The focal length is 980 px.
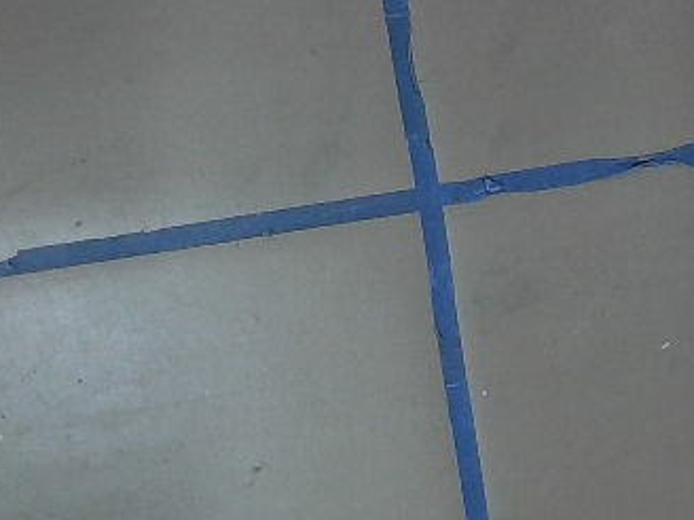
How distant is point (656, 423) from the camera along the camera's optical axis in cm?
43.3

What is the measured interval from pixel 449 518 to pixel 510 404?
2.40 inches

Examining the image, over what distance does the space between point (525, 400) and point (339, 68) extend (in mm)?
166

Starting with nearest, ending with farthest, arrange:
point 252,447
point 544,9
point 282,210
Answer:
point 544,9
point 282,210
point 252,447

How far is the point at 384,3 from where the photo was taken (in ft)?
1.294

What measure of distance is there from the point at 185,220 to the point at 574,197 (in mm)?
165

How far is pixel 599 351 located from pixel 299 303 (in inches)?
5.23

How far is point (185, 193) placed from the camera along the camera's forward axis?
41.8 centimetres

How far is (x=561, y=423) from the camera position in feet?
1.429

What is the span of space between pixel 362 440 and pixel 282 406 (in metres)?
0.039

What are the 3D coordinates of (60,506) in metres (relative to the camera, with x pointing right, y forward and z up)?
(-0.127, 0.455, -0.109)

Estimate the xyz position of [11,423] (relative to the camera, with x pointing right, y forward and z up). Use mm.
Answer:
(-145, 446, -71)

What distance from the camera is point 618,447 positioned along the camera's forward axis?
43.7 centimetres

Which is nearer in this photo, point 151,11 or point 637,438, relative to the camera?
point 151,11

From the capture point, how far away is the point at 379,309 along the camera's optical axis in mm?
426

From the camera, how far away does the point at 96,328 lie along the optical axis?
1.424 ft

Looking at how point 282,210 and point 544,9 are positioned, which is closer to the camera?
point 544,9

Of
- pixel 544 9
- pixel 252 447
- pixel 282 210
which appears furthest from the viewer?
pixel 252 447

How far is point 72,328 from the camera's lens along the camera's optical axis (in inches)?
17.10

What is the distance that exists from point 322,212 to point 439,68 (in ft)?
0.254

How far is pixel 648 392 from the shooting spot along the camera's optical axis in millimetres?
430

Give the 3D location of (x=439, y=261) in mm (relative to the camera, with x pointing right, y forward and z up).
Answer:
(39, 420, 0)

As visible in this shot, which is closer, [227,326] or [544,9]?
[544,9]
